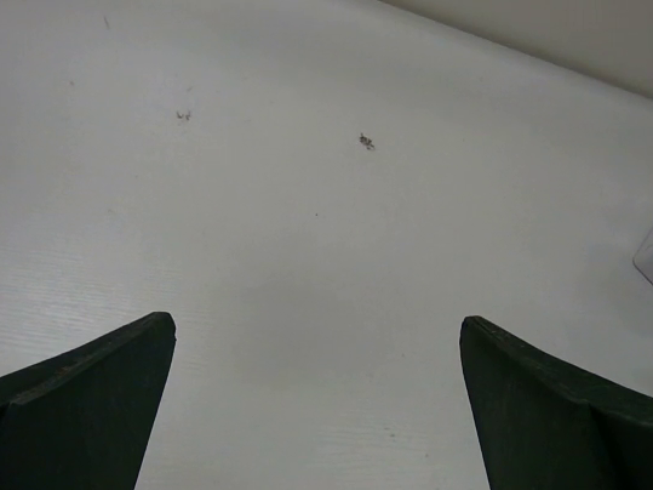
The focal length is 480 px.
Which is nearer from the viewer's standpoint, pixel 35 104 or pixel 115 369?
pixel 115 369

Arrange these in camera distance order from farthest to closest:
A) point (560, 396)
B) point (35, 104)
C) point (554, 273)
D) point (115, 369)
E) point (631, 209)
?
point (631, 209) → point (554, 273) → point (35, 104) → point (115, 369) → point (560, 396)

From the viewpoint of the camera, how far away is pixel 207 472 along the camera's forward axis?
0.336 meters

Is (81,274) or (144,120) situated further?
(144,120)

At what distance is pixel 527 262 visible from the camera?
0.525 metres

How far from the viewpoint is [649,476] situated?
59mm

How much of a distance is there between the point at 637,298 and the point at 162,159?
0.556 metres

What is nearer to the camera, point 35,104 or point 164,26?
point 35,104

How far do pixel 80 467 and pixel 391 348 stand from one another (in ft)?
1.156

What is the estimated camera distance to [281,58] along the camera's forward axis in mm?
543

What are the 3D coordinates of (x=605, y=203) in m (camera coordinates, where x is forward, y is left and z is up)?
(0.615, -0.365, 0.055)

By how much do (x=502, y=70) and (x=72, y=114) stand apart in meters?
0.547

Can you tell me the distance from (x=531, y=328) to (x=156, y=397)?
17.31 inches

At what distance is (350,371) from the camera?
0.404 m

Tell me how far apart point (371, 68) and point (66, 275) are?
1.353 ft

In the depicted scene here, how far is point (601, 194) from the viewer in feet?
2.037

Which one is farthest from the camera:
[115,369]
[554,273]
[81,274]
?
[554,273]

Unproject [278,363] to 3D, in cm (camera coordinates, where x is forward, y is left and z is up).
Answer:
(38.8, 4.0, -9.8)

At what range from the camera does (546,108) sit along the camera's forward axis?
665 mm

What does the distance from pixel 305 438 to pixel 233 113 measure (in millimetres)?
320

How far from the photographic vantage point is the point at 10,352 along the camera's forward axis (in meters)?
0.331

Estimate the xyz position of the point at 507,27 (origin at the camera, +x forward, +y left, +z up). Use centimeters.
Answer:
(71.3, -26.9, 32.3)

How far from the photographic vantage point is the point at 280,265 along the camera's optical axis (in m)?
0.428
